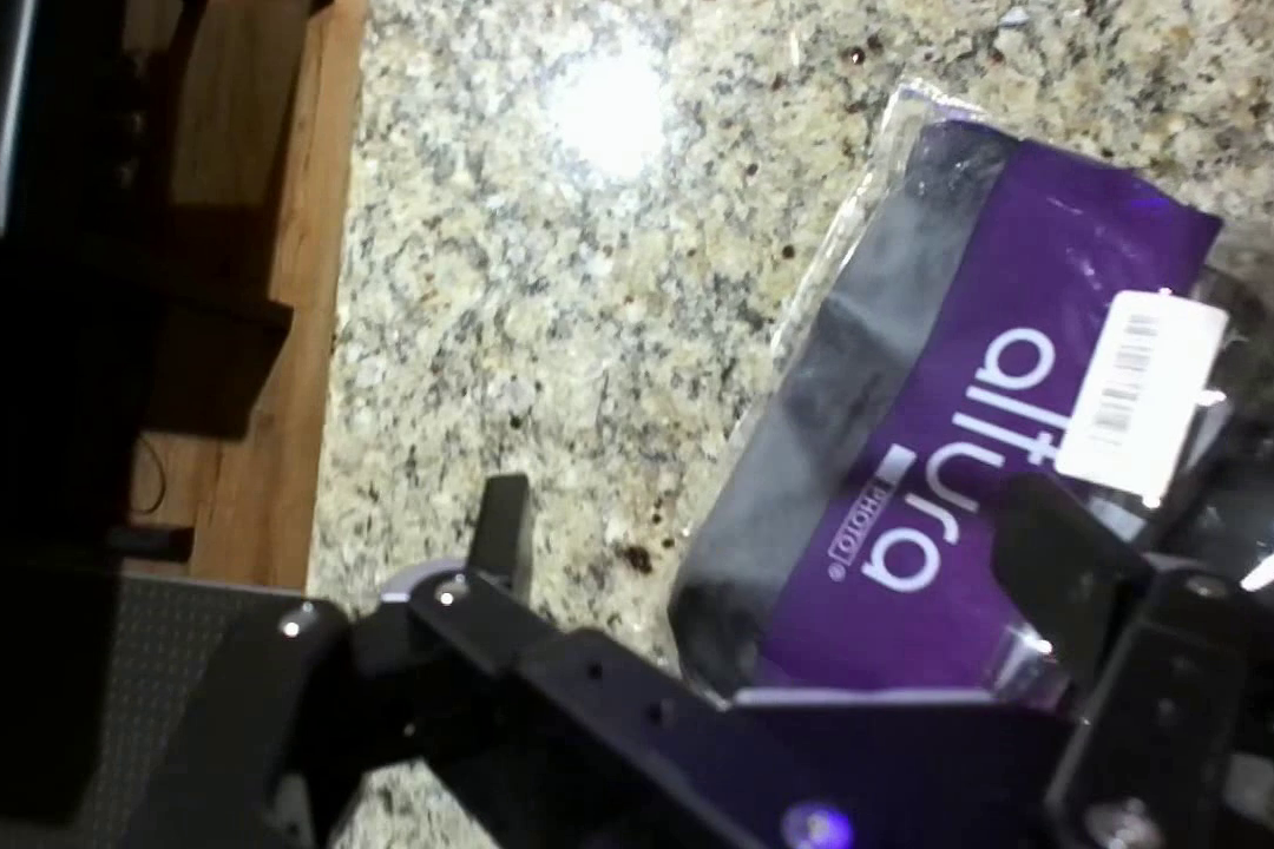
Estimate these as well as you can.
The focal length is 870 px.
Q: What's the end-to-end length of the white barcode label seen at column 1161, row 334?
a) 8.3 centimeters b) 5.0 centimeters
A: b)
